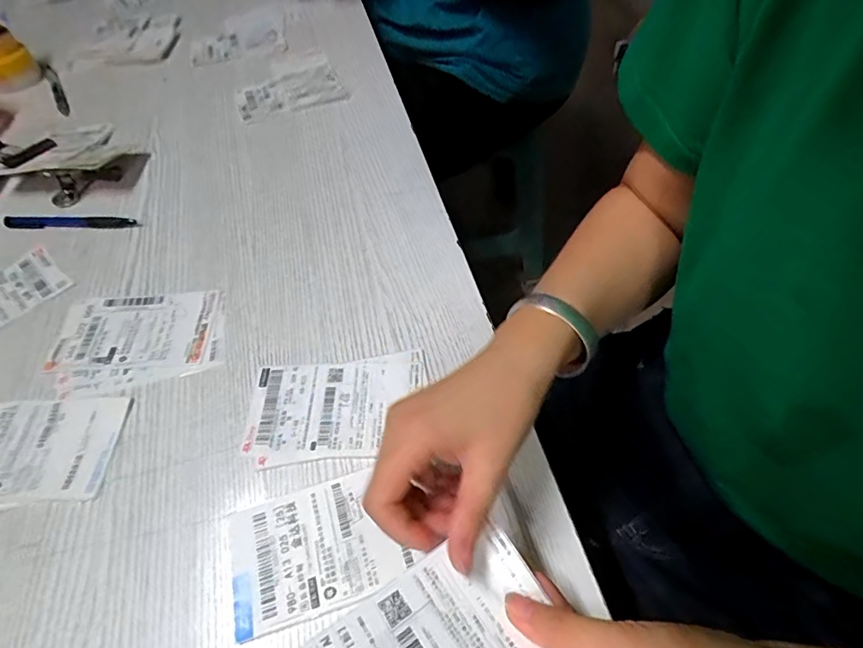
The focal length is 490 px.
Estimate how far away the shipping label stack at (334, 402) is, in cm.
36.9
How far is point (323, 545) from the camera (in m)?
0.310
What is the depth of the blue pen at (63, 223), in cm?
50.1
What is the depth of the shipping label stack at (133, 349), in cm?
41.6
